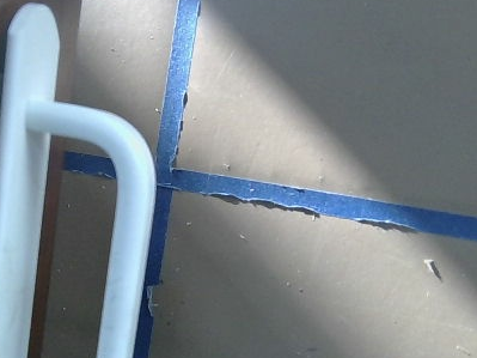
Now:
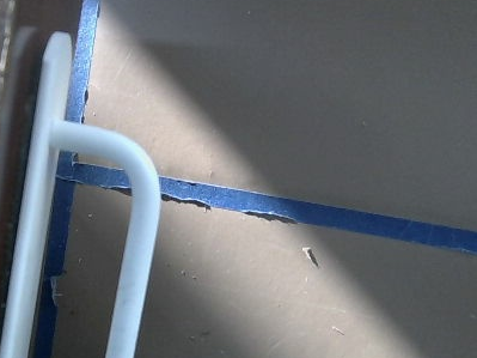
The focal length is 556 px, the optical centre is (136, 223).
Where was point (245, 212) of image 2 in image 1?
[359, 220]
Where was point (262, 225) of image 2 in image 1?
[378, 235]
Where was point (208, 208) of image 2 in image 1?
[317, 216]
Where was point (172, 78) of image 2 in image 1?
[279, 78]
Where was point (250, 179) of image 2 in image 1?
[365, 184]
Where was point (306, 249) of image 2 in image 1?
[428, 261]
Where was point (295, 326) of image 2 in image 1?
[414, 344]
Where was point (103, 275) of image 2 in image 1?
[202, 286]
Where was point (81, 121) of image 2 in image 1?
[180, 125]
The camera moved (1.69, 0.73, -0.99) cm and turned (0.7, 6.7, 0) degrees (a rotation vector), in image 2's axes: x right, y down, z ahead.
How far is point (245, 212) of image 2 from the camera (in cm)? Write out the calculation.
In image 1: (359, 220)
Lens distortion: small
Corrected for the turn = (359, 220) rotated by (-0.7, -6.7, 0) degrees = (287, 227)
Disparity in x = 287 - 245 = 42 px
Pixels from centre = 287 - 136 = 151 px
Depth = (focal length · move right - pixels from centre · move ahead) / disparity = (556 · 1.69 - 151 · (-0.99)) / 42 = (939.64 - (-149.49)) / 42 = 1089.13 / 42 = 25.9 cm
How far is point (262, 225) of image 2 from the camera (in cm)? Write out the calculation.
In image 1: (378, 235)
Lens distortion: small
Corrected for the turn = (378, 235) rotated by (-0.7, -6.7, 0) degrees = (304, 241)
Disparity in x = 304 - 262 = 42 px
Pixels from centre = 304 - 136 = 168 px
Depth = (focal length · move right - pixels from centre · move ahead) / disparity = (556 · 1.69 - 168 · (-0.99)) / 42 = (939.64 - (-166.32)) / 42 = 1105.96 / 42 = 26.3 cm
